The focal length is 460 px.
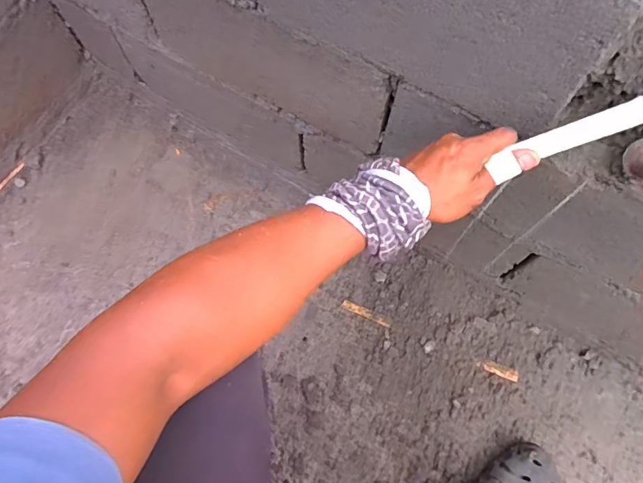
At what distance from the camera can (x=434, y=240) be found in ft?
2.74

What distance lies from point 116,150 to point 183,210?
0.691 feet

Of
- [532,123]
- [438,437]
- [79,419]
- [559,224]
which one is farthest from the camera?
[438,437]

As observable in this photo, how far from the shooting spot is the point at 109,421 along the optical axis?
272 millimetres

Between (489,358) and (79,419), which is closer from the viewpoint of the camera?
(79,419)

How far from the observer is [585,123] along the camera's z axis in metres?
0.40

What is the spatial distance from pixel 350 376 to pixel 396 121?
48.5 cm

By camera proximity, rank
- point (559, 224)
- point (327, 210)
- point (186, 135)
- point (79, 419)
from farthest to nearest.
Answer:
point (186, 135)
point (559, 224)
point (327, 210)
point (79, 419)

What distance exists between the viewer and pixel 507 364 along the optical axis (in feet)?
2.83

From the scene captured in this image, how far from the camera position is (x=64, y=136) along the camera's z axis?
40.30 inches

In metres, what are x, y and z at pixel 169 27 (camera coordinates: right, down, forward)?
(-0.241, -0.342, 0.709)

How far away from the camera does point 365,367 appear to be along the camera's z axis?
0.87 m

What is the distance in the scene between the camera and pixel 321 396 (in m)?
0.85

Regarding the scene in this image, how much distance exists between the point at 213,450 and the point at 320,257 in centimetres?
17.1

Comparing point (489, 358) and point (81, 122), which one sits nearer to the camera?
point (489, 358)

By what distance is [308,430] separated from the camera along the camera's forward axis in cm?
83.5

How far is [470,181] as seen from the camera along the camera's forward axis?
41.8 cm

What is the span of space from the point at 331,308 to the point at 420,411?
0.782ft

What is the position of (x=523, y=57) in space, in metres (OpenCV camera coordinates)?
(0.178, -0.162, 0.389)

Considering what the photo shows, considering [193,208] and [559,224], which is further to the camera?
[193,208]

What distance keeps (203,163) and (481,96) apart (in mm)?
681

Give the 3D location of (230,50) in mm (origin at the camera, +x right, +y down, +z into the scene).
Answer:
(-135, -285, 665)

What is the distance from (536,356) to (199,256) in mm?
752
